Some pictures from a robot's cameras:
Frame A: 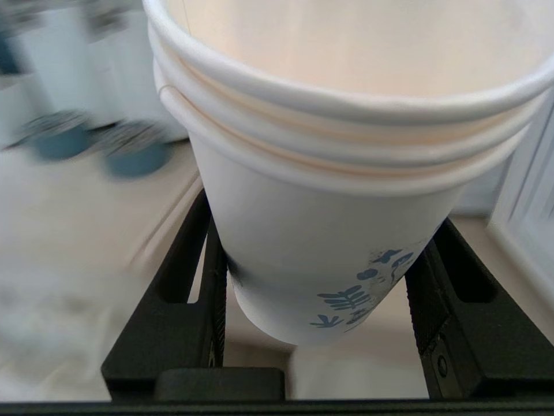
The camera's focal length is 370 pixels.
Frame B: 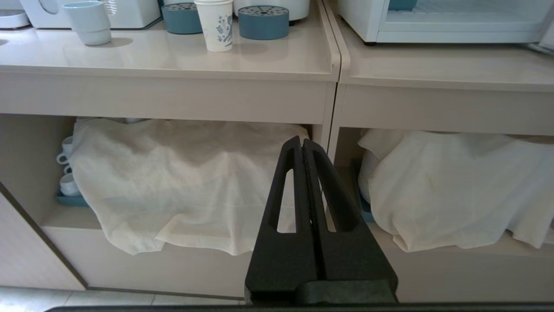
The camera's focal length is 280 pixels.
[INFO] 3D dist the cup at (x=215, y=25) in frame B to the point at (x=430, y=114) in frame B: 43.2 centimeters
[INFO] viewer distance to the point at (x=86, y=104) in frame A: 74.9 centimeters
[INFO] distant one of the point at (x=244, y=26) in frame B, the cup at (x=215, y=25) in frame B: the point at (x=244, y=26) in frame B
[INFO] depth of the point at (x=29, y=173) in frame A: 68.8 centimeters
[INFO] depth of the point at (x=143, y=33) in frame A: 58.4 centimeters
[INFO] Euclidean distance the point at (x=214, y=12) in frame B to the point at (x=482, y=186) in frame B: 75.1 centimeters
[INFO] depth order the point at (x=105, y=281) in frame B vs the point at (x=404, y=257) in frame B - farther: the point at (x=105, y=281) in frame B
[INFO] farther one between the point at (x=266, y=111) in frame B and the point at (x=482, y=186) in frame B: the point at (x=482, y=186) in frame B
